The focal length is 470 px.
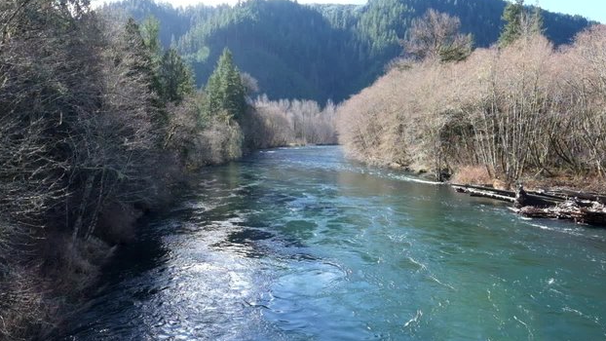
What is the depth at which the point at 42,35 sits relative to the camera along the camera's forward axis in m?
15.7

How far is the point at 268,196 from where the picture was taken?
3831 cm

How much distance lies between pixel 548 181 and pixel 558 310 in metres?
25.6

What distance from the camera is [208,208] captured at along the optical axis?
107 feet

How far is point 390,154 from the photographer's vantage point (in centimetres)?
6308

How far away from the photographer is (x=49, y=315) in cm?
1328

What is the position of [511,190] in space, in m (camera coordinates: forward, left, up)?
(36.37, -16.22, -1.55)

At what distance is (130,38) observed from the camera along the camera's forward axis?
1365 inches

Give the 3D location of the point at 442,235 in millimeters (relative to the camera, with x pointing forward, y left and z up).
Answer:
(24734, -7367, -3414)

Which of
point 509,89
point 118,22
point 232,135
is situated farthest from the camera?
point 232,135

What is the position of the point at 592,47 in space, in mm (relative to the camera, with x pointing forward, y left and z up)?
(34330, -21275, 9046)

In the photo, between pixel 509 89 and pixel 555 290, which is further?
pixel 509 89

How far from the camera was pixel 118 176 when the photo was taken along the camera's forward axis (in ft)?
66.7

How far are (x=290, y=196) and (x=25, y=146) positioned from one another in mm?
27507

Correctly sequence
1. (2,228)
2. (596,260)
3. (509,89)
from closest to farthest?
(2,228) → (596,260) → (509,89)

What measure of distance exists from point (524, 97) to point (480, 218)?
15339 mm

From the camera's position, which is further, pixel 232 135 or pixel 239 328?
pixel 232 135

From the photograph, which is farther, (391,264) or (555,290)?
(391,264)

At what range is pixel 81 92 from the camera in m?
18.4

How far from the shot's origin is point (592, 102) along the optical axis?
34.4 metres

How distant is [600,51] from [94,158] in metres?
33.6

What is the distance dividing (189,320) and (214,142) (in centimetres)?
4976

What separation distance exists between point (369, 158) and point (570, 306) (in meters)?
54.1
